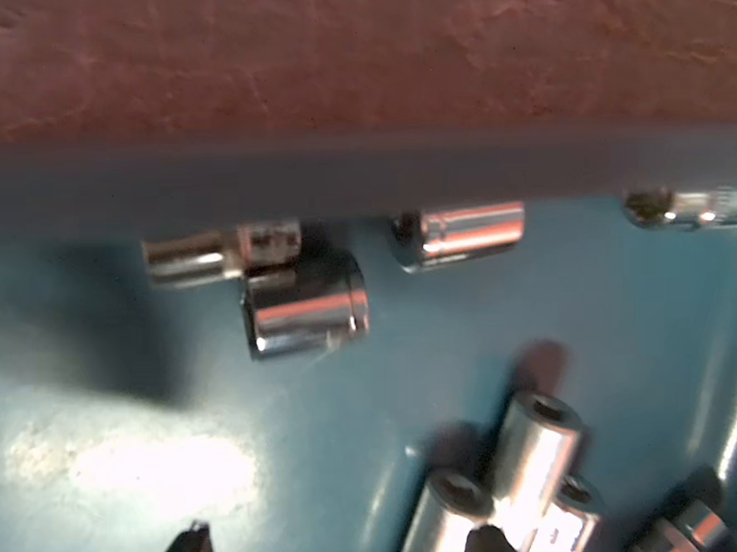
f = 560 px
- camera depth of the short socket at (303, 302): 9.7 cm.
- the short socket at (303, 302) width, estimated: 2.1 cm.
